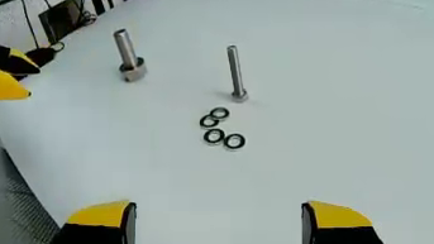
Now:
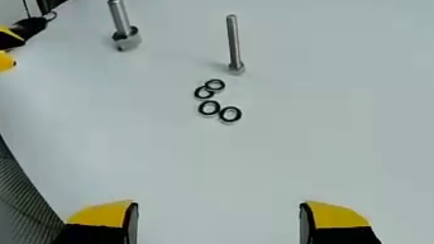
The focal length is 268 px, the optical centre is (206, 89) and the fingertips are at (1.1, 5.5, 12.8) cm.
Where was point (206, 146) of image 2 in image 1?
[211, 172]
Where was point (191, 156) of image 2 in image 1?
[197, 182]
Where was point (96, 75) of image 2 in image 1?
[104, 105]
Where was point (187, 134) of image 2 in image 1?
[192, 162]
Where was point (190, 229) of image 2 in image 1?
out of view
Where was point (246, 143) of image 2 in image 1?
[249, 168]
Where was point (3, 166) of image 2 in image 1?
[16, 191]
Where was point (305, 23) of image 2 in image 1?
[306, 47]
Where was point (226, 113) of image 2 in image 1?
[230, 140]
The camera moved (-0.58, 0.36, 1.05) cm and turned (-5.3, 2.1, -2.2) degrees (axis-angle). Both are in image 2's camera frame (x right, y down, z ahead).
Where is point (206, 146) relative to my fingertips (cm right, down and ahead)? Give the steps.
Same point in image 1: (211, 172)
Lens distortion: small
Without the rotation = (211, 172) rotated by (5.3, -2.1, 2.2) degrees = (199, 145)
Parallax in x = 199 - 206 = -7 px, too small to triangulate
Depth ≈ 20.6 cm
Right of the camera = (x - centre x) * depth / focal length = (206 - 206) * 20.6 / 268 = 0.0 cm
Down from the camera = (y - centre y) * depth / focal length = (146 - 89) * 20.6 / 268 = 4.4 cm
Offset = (right, down, depth) - fingertips = (0.0, 4.4, 20.6) - (1.1, 5.5, 12.8) = (-1.1, -1.1, 7.8) cm
Would closing now pinch that exact spot? no
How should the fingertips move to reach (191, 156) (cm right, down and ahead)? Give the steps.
Same point in image 1: (197, 182)
Lens distortion: small
Without the rotation = (197, 182) rotated by (5.3, -2.1, 2.2) degrees = (185, 155)
Parallax in x = 185 - 191 = -6 px, too small to triangulate
Depth ≈ 20.1 cm
Right of the camera ≈ -1.1 cm
Down from the camera ≈ 5.2 cm
Offset = (right, down, depth) - fingertips = (-1.1, 5.2, 20.1) - (1.1, 5.5, 12.8) = (-2.2, -0.3, 7.3) cm
Would closing now pinch that exact spot? no
